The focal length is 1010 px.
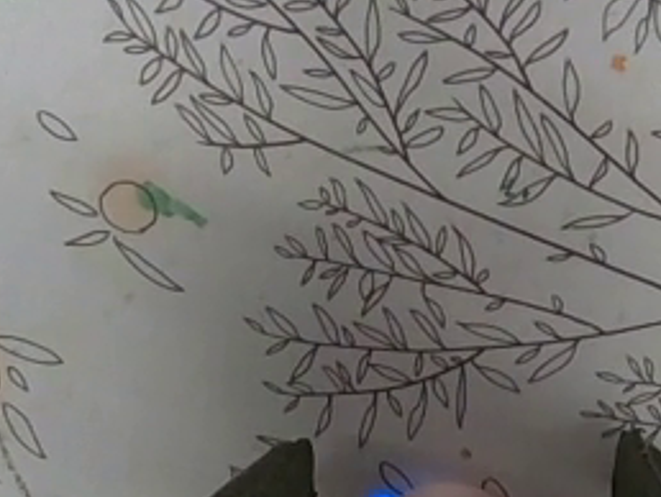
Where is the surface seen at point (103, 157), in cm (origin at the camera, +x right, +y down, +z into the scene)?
(-3.1, -1.2, 14.9)

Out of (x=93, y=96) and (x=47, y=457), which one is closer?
(x=93, y=96)

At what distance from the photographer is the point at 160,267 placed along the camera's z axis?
15.3 cm

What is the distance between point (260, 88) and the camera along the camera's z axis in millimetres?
141

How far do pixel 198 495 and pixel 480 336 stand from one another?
55mm

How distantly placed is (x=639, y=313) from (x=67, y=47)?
87mm

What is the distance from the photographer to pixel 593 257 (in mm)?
137

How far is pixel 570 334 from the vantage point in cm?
14.1

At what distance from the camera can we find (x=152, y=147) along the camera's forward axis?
0.483 ft

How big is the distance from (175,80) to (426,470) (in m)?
0.068

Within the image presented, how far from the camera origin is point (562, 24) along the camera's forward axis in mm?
128

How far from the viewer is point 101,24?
0.470 ft

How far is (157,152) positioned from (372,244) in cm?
3.3

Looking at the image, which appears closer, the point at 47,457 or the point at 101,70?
the point at 101,70

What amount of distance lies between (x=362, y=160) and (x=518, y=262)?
2.6cm

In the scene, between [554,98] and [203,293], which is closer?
[554,98]

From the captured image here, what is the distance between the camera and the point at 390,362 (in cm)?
14.9

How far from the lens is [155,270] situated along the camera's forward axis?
15.3cm

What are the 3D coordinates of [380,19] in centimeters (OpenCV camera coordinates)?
(0.7, -2.9, 13.4)

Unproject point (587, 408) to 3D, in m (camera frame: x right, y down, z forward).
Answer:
(0.038, 0.024, 0.144)
